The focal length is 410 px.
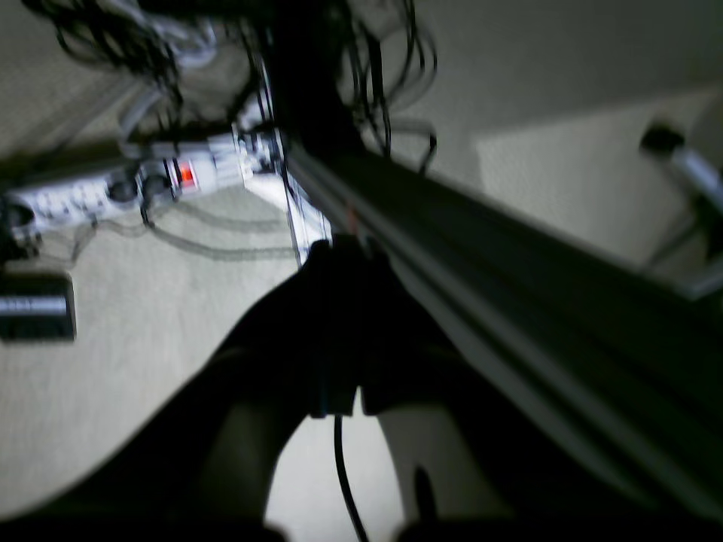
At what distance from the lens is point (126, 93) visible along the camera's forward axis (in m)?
0.507

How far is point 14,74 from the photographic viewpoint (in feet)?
1.525

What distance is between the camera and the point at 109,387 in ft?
2.176

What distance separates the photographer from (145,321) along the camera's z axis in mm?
633

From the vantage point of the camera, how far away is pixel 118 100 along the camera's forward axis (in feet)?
1.663

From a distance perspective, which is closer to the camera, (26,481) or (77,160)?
(77,160)

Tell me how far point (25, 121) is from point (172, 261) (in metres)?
0.250

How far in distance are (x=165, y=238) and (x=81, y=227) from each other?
108mm

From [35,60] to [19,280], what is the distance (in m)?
0.267

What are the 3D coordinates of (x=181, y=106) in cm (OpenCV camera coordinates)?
(-23.9, -21.8, 53.0)

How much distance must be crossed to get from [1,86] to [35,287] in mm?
246

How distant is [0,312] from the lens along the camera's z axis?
0.483 meters

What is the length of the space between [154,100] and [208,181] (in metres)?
0.131

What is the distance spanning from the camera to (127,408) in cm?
68.9

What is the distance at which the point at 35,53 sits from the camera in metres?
0.462

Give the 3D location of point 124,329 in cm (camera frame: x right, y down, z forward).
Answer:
(-37.7, 9.3, 62.9)

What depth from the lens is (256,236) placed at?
0.631 m

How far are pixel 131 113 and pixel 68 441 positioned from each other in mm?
575

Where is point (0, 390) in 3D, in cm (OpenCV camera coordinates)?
(-57.4, 19.0, 61.1)

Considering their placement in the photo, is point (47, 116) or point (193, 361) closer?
point (47, 116)
